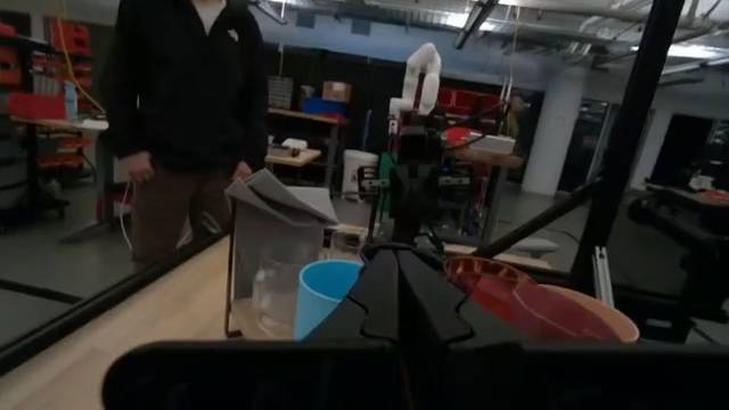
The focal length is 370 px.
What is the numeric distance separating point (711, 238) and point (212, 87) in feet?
4.757

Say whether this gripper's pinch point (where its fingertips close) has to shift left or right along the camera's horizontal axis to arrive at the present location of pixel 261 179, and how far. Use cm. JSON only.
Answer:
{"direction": "left", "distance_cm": 11.7}

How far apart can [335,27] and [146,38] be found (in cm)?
466.1

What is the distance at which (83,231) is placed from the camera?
265.7cm

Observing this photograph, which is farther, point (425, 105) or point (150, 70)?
point (425, 105)

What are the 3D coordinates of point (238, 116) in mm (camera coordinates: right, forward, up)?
(-507, 1453, 363)

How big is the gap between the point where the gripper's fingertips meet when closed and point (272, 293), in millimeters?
289

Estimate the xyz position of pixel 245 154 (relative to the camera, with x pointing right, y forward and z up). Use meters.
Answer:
(-0.495, 1.501, 0.221)

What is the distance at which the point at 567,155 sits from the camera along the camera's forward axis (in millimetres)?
5822

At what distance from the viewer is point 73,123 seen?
7.790 ft

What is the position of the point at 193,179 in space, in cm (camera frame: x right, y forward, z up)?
(-65.6, 138.6, 11.0)

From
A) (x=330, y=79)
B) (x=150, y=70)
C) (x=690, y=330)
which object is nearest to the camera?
(x=690, y=330)

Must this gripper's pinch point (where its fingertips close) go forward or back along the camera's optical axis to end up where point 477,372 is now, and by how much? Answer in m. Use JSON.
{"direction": "back", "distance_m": 0.061}

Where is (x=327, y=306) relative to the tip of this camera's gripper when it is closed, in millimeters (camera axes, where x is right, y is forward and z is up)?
(-42, 192, -61)

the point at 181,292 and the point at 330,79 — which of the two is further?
the point at 330,79

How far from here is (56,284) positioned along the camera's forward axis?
80.24 inches

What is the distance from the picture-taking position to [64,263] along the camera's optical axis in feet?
7.401

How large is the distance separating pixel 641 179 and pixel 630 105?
6.215 m

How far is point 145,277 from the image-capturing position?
1.728ft

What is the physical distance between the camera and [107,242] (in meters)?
2.655

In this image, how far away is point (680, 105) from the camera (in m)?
5.298

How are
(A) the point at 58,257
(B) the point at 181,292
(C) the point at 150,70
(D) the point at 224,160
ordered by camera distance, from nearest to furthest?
1. (B) the point at 181,292
2. (C) the point at 150,70
3. (D) the point at 224,160
4. (A) the point at 58,257

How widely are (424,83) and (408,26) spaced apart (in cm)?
345.4

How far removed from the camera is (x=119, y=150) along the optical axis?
4.189 ft

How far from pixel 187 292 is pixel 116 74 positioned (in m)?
1.050

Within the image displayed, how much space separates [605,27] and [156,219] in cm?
574.2

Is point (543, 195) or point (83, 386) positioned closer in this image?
point (83, 386)
